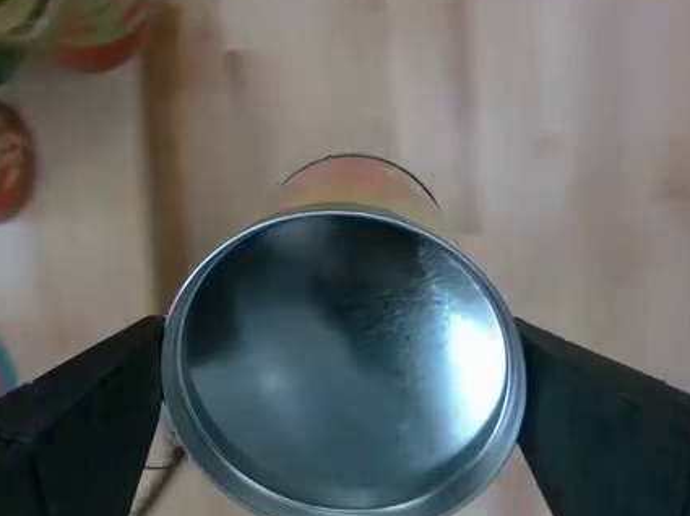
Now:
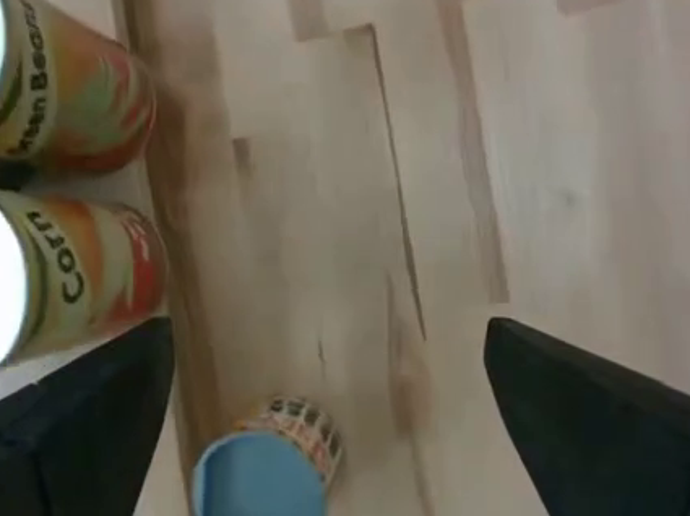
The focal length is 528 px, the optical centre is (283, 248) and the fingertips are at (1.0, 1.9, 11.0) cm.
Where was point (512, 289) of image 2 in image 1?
[485, 220]
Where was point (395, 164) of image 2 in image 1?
[386, 90]
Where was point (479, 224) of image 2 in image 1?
[461, 157]
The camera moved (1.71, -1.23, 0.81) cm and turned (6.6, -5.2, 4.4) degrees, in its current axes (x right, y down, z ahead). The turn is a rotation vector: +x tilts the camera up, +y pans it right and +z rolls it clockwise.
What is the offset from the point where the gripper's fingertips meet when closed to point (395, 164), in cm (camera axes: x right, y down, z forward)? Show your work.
In image 1: (386, 90)
Lens distortion: small
Without the rotation = (386, 90) rotated by (-6.6, 5.2, -4.4) degrees = (423, 143)
Shift in x = 423 - 395 = 28 px
Pixels from centre = 423 - 283 = 140 px
Depth = (focal length · move right - pixels from centre · move ahead) / shift = (528 · 1.71 - 140 · 0.81) / 28 = (902.88 - 113.4) / 28 = 789.48 / 28 = 28.2 cm
Right of the camera = (x - centre x) · depth / focal length = (395 - 283) · 28.2 / 528 = 6.0 cm
Down from the camera = (y - centre y) · depth / focal length = (164 - 248) · 28.2 / 528 = -4.5 cm
From the fingertips = (right, down, depth) - fingertips = (6.0, -4.5, 28.2) - (1.0, 1.9, 11.0) = (5.0, -6.4, 17.2) cm
Between the fingers? no
